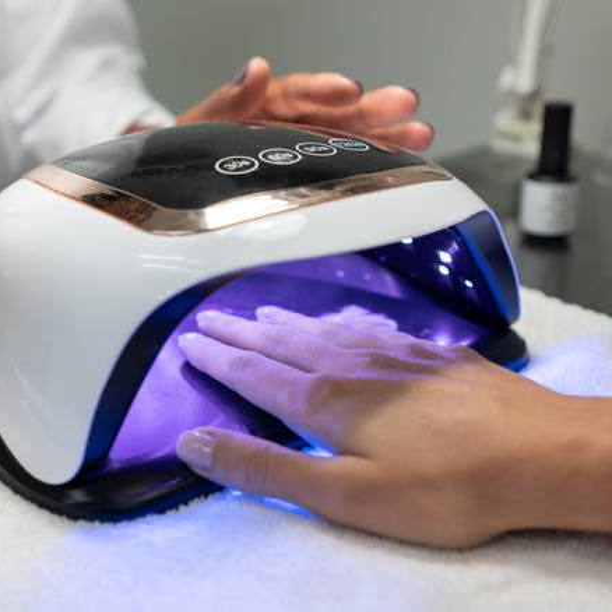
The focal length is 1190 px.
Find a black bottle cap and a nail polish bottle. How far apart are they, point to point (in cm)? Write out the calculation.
Black bottle cap: pixel (555, 143), depth ≈ 68.6 cm
Nail polish bottle: pixel (551, 180), depth ≈ 69.8 cm
Gap across the image ≈ 2.0 cm
Depth gap = 69.8 - 68.6 = 1.2 cm
Total distance = sqrt(gap across the image^2 + depth gap^2) = sqrt(2.0^2 + 1.2^2) = 2.3 cm
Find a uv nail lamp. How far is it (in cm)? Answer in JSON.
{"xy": [175, 257], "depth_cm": 41.2}
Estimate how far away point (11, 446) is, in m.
0.439
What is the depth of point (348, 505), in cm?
40.7
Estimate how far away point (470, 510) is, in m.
0.397
